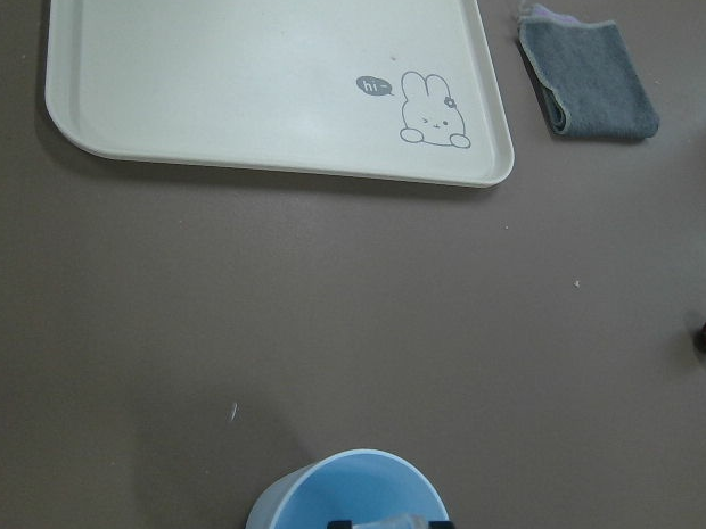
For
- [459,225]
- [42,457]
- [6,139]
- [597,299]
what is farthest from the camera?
[597,299]

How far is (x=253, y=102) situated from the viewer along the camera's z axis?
1.096 ft

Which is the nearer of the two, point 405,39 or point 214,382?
point 214,382

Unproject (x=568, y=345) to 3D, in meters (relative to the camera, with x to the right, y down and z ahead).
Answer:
(0.151, 0.057, 0.370)

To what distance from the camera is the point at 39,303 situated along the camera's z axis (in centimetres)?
25.2

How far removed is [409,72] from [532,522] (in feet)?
1.034

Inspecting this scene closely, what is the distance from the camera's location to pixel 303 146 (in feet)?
1.107

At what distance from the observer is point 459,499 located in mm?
302

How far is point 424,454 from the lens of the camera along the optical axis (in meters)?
0.303

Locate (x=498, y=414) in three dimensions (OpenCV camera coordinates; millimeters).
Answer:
(91, 94, 330)

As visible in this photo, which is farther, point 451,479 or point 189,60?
point 189,60

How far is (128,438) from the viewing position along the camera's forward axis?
0.248m

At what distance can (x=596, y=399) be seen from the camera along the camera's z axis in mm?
363

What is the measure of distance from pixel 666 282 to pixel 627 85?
188 mm

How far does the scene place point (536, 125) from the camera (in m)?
0.433

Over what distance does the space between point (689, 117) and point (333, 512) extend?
51.2cm

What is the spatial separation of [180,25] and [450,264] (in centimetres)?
22.9

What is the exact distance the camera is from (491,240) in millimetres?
374

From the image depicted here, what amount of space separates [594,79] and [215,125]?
1.131ft

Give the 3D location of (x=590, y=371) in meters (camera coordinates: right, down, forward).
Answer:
(0.166, 0.075, 0.370)

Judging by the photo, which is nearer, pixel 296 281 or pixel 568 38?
pixel 296 281

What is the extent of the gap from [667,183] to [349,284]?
338mm

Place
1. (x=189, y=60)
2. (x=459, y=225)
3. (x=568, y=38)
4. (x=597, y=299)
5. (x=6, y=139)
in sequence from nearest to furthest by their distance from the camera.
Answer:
1. (x=6, y=139)
2. (x=189, y=60)
3. (x=459, y=225)
4. (x=597, y=299)
5. (x=568, y=38)
